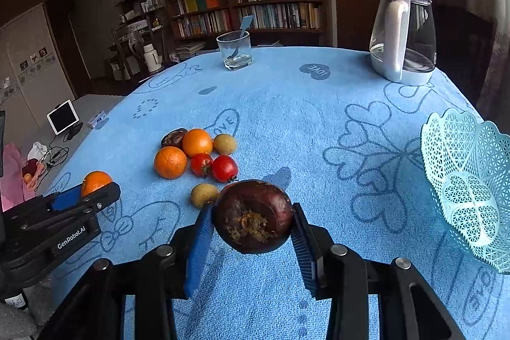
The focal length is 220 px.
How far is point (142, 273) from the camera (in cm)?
6.1
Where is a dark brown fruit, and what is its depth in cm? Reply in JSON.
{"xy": [251, 210], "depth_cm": 10.6}
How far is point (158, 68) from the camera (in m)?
1.777
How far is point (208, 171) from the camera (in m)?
0.243
